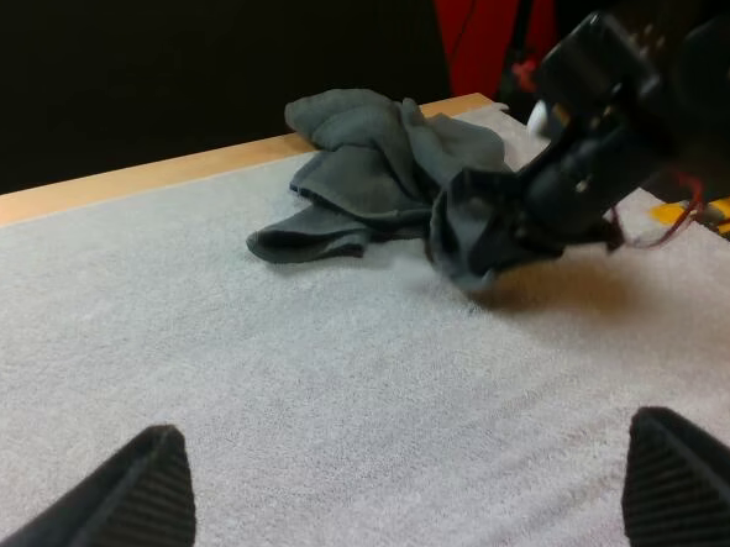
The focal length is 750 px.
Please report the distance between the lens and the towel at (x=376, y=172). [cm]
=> 75.5
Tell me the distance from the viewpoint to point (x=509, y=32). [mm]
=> 1756
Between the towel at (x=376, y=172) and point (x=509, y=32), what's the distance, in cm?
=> 114.7
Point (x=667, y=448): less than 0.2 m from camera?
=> Yes.
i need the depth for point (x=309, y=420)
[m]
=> 0.543
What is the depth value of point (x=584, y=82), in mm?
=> 497
